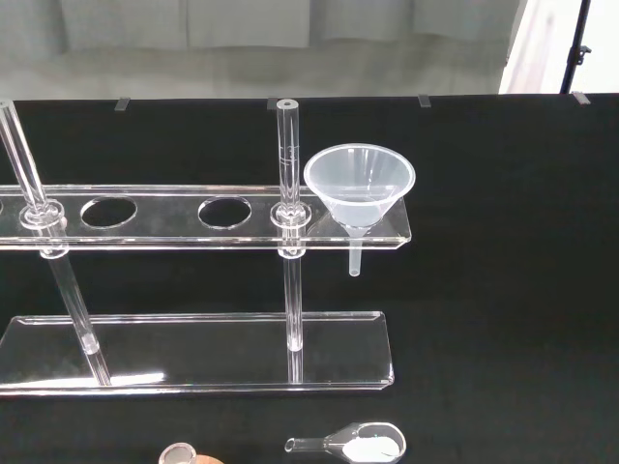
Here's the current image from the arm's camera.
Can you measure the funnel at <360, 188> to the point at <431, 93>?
about 80.9 centimetres
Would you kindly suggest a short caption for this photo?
Clear lab equipment on a black surface
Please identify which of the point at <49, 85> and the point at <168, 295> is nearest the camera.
the point at <168, 295>
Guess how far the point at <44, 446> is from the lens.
about 53.7 centimetres
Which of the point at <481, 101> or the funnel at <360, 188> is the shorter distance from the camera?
the funnel at <360, 188>
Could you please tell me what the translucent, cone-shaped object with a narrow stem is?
A plastic funnel
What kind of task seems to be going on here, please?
Handling laboratory equipment
